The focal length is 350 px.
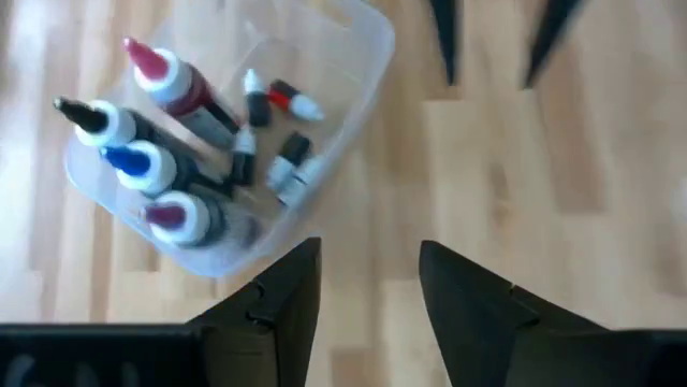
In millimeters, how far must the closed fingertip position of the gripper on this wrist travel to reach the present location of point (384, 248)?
160

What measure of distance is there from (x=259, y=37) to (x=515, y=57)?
221mm

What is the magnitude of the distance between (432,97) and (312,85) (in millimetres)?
101

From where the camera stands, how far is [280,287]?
73mm

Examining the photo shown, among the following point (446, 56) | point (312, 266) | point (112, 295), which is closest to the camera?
point (312, 266)

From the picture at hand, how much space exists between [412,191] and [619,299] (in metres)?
0.167

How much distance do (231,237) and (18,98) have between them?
0.279m

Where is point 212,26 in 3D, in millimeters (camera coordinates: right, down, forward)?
(-121, -154, 313)

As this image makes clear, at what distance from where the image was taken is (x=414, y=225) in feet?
0.882

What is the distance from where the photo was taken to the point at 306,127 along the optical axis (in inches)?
11.38

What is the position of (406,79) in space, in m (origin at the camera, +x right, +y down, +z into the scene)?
(0.051, -0.099, 0.292)

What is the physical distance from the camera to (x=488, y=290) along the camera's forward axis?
71mm

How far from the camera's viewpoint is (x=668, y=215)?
25.6cm

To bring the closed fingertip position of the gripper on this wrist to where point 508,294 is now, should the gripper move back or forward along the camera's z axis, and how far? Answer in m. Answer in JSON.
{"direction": "back", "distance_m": 0.040}

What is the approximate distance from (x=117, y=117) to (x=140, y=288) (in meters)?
0.146

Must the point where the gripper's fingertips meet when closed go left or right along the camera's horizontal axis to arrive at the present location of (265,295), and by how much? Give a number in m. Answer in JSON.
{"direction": "left", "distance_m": 0.026}

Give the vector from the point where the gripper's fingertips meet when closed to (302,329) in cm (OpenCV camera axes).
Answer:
(-2.0, 1.1, -3.1)

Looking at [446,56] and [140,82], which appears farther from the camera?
[140,82]

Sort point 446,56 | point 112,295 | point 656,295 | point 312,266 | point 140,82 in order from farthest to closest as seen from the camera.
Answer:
point 112,295 > point 656,295 > point 140,82 > point 446,56 > point 312,266

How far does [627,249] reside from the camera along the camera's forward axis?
254mm

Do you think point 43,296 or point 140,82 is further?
point 43,296

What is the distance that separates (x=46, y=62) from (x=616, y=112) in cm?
49.8

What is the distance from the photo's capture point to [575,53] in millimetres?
285

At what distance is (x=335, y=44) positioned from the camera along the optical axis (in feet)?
0.990

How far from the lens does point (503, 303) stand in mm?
65

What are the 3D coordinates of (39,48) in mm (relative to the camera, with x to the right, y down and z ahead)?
(-287, -138, 322)

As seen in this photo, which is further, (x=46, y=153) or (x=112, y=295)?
(x=46, y=153)
